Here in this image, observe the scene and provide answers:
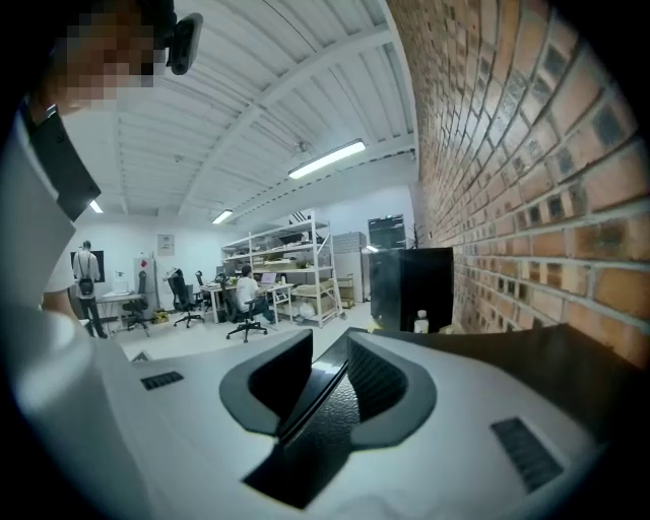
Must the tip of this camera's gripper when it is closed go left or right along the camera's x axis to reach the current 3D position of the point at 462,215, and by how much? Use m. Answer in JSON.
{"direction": "right", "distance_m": 0.761}

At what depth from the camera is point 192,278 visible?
344.1 centimetres

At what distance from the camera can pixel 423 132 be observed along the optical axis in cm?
105.5

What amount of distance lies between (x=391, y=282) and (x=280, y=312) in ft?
9.190

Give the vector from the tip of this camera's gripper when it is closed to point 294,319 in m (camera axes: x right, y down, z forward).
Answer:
(-0.644, 1.237, 2.818)

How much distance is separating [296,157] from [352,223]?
2290 mm

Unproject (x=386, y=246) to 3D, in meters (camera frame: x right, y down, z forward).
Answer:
(1.579, -0.248, 3.845)

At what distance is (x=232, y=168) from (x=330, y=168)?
1881 mm

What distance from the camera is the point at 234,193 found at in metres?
3.348

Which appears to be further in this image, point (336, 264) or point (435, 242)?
point (336, 264)

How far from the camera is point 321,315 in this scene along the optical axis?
8.473 feet

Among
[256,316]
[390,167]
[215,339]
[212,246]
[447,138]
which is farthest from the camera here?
[212,246]

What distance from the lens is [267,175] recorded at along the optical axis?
9.241ft

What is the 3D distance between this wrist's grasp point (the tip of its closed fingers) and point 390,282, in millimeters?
777

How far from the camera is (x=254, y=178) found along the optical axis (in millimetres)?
2859

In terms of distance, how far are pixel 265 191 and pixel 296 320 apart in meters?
3.121

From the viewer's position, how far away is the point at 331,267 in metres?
2.980

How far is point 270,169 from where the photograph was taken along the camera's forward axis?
263.0 centimetres

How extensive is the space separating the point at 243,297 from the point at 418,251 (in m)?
2.525

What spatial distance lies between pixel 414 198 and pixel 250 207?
4.138 metres

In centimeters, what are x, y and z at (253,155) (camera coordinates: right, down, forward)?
(-121.8, -167.3, 215.2)

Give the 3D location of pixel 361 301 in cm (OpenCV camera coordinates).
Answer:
(88.7, 115.8, 375.2)

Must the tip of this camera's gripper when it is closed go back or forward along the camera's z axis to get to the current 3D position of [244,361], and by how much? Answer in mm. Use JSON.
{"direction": "back", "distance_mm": 54}

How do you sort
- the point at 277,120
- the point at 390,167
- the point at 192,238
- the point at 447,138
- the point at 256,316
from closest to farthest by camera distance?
the point at 447,138 < the point at 277,120 < the point at 390,167 < the point at 256,316 < the point at 192,238

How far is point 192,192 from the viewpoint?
2447 millimetres

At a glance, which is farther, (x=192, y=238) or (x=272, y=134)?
(x=192, y=238)

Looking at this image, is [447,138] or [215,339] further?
[215,339]
